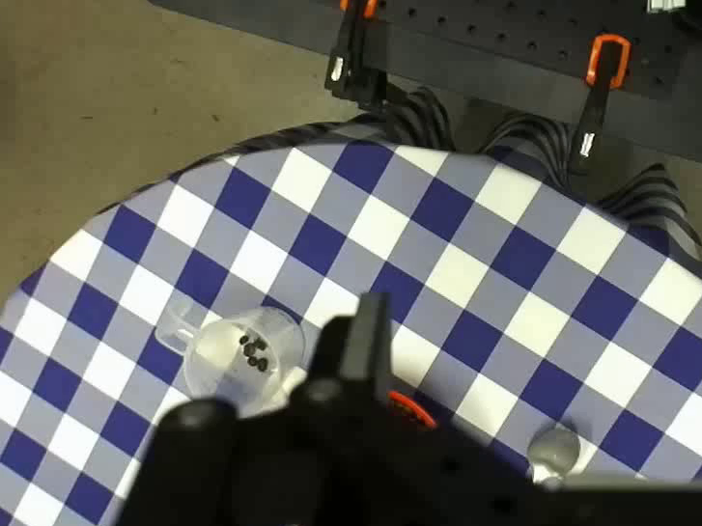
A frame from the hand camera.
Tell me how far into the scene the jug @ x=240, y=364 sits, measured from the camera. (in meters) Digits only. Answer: 0.675
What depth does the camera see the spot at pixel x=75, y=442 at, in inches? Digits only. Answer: 30.0
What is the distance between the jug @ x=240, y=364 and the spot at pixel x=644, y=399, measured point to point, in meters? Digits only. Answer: 0.363
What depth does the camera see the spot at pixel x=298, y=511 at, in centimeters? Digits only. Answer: 11.7
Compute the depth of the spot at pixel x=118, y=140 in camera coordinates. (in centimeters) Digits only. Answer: 150.0
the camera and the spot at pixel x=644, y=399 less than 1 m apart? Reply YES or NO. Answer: YES
